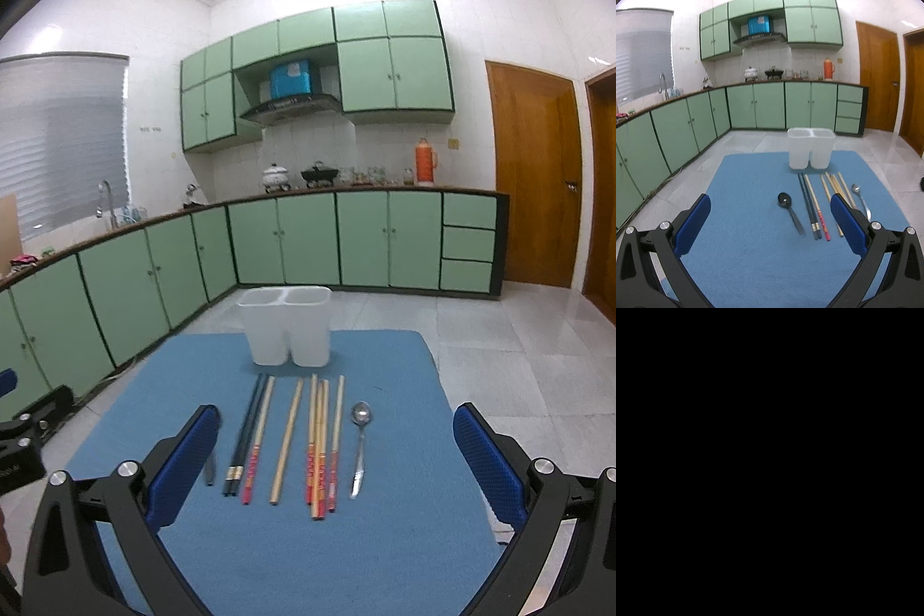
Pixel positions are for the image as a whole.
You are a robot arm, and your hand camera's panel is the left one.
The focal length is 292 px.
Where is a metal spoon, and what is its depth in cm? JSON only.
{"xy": [360, 446], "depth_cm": 33.5}
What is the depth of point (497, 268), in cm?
175.6
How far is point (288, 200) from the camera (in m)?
1.971
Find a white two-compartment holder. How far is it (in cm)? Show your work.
Position in the image: (288, 325)
Endpoints: (243, 325), (330, 327)
Size in pixels = √((330 − 243)² + (327 − 325)²) = 87 px
Actual size ≈ 14.4 cm
Depth = focal length × actual size ÷ size in pixels = 292 × 14.4 ÷ 87 = 48.3 cm
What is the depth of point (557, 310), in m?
1.683
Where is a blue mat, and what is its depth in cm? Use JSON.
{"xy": [383, 545], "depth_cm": 21.6}
